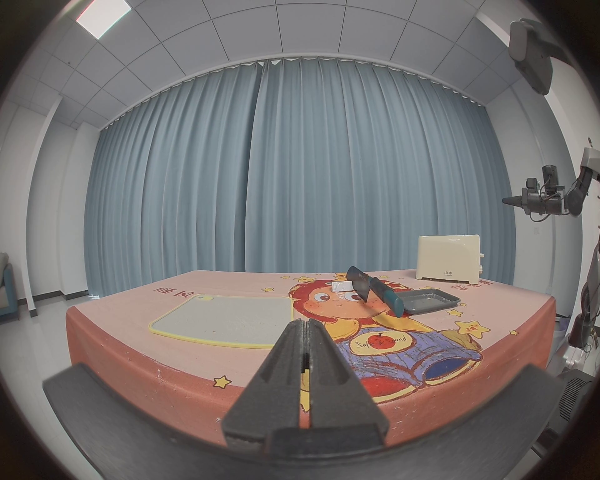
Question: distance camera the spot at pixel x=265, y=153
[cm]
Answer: 117.5 centimetres.

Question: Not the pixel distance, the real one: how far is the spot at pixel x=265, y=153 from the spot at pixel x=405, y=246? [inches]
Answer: 52.3 inches.

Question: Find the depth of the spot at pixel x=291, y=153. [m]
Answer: 1.165 metres.

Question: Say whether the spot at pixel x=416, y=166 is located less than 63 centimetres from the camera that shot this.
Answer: No.

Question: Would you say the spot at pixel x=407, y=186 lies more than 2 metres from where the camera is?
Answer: No.

